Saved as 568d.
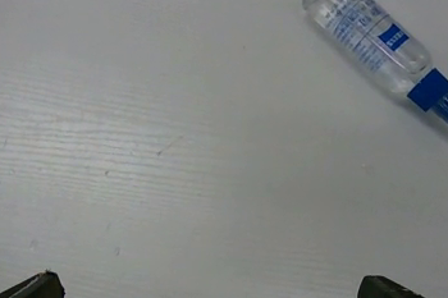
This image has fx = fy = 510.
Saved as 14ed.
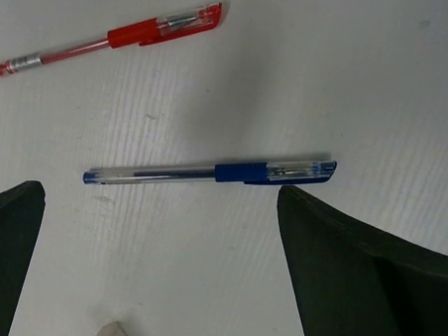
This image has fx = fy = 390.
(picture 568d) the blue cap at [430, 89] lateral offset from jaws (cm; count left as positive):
-13.2
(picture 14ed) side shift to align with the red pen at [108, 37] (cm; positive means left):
3.1
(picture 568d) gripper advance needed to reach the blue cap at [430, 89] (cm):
17.1
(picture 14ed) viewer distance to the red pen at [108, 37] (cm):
21.8
